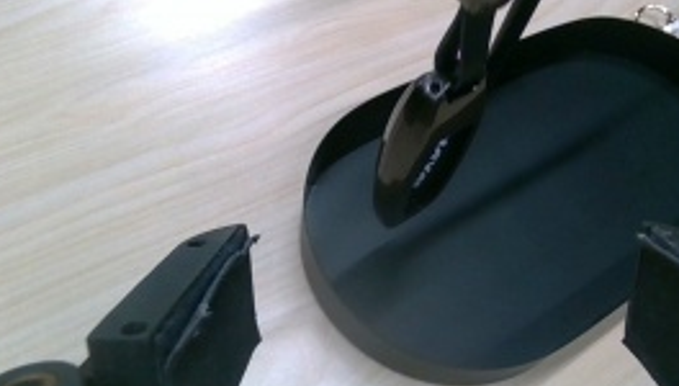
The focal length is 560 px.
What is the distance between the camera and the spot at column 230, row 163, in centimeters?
29.6

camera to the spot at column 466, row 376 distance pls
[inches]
8.9

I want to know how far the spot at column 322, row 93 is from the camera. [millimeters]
330

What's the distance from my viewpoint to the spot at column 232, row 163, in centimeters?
29.6

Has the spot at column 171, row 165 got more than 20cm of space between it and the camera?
yes

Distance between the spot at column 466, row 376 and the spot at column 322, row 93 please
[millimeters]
180

